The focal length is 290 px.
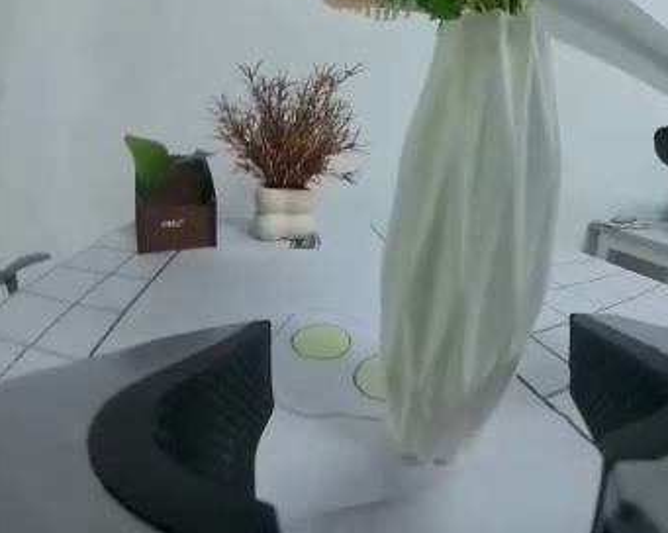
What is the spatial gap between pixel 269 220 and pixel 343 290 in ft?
0.62

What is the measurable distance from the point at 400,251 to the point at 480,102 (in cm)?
6.2

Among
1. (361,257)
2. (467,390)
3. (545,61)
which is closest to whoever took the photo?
(545,61)

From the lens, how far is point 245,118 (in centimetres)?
37.5

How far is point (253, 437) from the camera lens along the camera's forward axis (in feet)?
0.29

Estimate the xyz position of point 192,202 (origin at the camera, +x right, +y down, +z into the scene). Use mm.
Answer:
(-196, -78, 407)

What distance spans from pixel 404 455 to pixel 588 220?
3.413ft

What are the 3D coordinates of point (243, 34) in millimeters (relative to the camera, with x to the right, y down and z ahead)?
(-232, -480, 535)

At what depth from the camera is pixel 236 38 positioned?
1.764 ft

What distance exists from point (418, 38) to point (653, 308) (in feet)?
2.35

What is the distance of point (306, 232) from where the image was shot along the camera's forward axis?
48.2cm

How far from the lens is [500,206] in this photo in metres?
0.08

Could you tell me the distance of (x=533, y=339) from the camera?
9.08 inches

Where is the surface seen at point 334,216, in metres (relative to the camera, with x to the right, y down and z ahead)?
(-0.002, -0.115, 0.700)

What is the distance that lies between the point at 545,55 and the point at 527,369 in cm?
21.9

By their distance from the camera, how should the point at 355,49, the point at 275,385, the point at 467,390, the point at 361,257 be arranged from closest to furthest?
1. the point at 467,390
2. the point at 275,385
3. the point at 361,257
4. the point at 355,49

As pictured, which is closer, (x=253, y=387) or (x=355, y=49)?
(x=253, y=387)

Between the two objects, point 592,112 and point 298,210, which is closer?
point 298,210

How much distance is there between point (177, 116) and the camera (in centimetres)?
60.1

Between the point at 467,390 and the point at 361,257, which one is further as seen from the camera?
the point at 361,257

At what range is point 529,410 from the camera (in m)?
0.16

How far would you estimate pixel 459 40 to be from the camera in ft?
0.25

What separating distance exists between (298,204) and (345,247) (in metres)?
0.10
